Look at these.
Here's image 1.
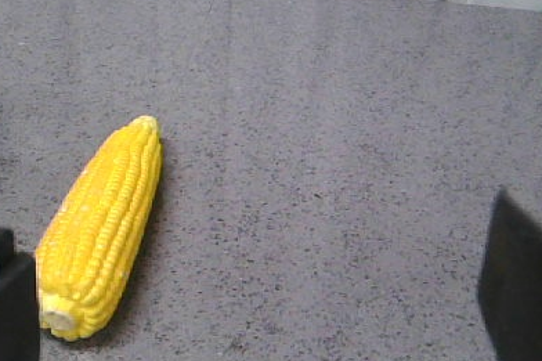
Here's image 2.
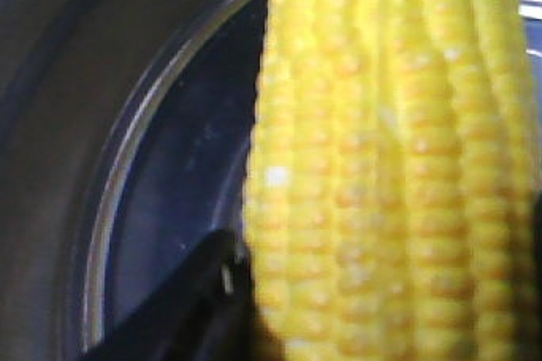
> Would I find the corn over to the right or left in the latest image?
right
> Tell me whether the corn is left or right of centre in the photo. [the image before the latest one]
left
